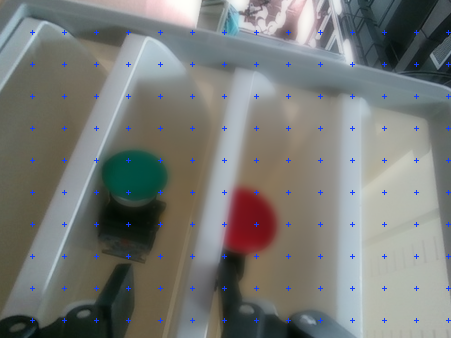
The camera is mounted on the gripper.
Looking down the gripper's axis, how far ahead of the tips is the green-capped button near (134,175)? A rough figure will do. Approx. 45 mm
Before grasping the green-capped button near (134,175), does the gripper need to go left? Yep
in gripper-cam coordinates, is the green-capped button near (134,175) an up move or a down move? Up
